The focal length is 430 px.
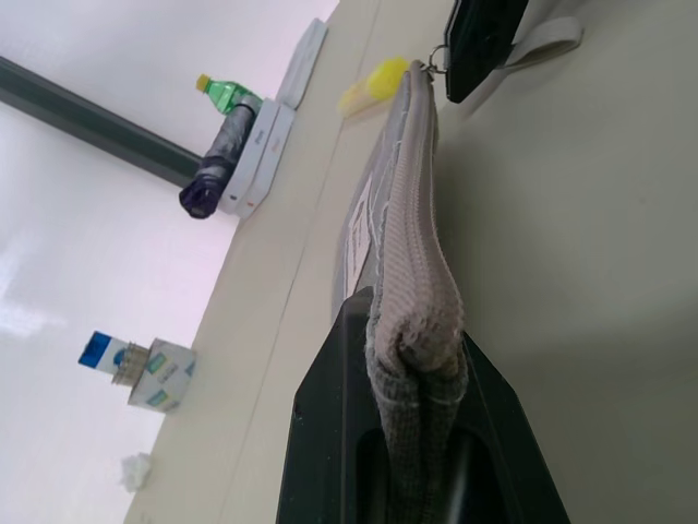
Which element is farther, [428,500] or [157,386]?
[157,386]

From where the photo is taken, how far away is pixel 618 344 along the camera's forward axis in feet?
0.333

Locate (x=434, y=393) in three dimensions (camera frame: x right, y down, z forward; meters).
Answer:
(0.012, 0.018, 0.060)

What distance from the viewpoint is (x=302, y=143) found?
0.540 meters

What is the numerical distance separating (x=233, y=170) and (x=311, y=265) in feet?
1.029

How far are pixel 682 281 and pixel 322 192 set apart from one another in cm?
31.1

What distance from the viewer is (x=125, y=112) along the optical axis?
2.740 feet

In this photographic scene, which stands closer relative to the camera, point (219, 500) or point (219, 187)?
point (219, 500)

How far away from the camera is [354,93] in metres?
0.385

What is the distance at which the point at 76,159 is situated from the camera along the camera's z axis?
0.779 meters

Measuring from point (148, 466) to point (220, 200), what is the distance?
0.365 m

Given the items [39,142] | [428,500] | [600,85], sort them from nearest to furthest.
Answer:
[428,500]
[600,85]
[39,142]

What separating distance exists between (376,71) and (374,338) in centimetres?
31.7

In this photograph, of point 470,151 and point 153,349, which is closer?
point 470,151

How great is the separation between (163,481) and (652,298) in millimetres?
528

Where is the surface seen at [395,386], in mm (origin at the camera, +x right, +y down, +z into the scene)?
(6, 17, 59)

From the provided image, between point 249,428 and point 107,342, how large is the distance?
0.307 meters

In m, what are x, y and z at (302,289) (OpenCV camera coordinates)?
(-0.036, 0.019, 0.332)

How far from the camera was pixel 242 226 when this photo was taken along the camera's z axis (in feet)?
2.221

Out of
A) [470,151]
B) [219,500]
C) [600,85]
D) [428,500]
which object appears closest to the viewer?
[428,500]

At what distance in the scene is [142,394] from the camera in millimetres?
509

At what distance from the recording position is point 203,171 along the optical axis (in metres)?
0.571

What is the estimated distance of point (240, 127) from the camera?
2.012ft
